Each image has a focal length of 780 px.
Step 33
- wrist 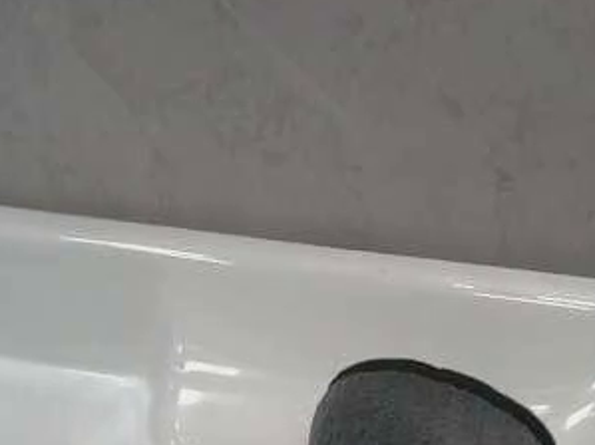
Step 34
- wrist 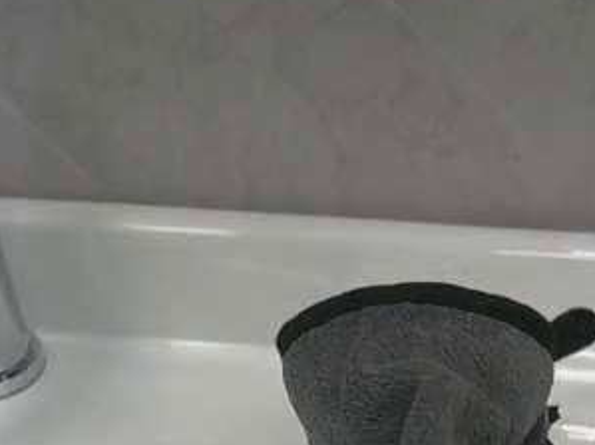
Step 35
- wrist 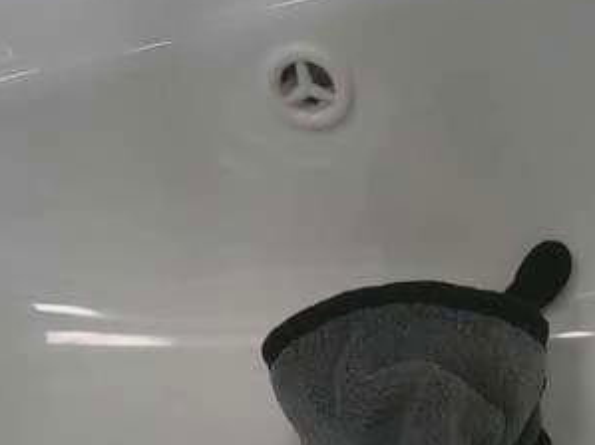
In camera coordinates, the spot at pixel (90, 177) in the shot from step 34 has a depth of 0.434 metres.
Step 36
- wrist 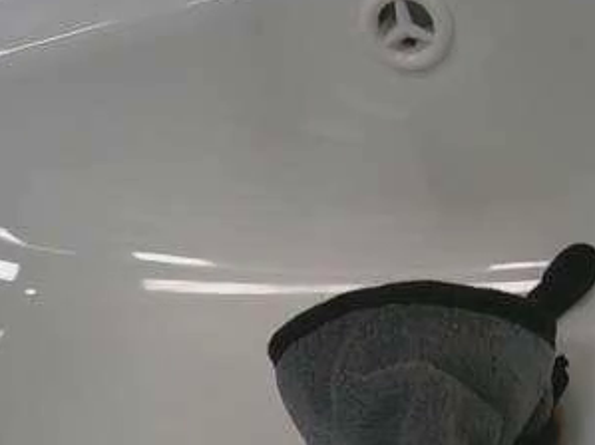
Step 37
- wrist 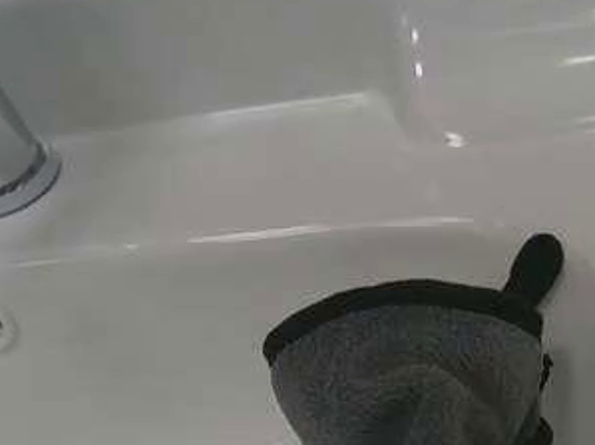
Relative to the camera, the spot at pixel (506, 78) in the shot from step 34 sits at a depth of 0.380 metres.
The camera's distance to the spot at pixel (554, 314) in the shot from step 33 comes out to 0.329 metres.
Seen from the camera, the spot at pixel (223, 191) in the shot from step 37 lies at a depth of 0.343 metres.
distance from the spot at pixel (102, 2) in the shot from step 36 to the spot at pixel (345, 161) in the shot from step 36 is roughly 0.110 metres
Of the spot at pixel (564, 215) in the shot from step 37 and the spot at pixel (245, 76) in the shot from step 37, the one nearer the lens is the spot at pixel (564, 215) in the shot from step 37.
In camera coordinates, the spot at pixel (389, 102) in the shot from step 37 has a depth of 0.353 metres.
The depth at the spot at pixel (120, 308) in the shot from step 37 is 0.335 metres.
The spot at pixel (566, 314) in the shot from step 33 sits 0.328 metres from the camera.
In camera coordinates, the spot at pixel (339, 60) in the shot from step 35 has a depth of 0.249 metres.
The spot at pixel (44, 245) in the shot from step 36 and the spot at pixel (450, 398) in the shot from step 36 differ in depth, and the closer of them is the spot at pixel (450, 398) in the shot from step 36.
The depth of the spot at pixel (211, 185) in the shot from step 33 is 0.368 metres.
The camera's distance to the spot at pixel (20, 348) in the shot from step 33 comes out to 0.377 metres.
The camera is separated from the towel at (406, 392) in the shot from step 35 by 0.169 metres.
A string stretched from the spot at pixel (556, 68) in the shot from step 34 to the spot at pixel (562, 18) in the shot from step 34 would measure 0.023 metres.
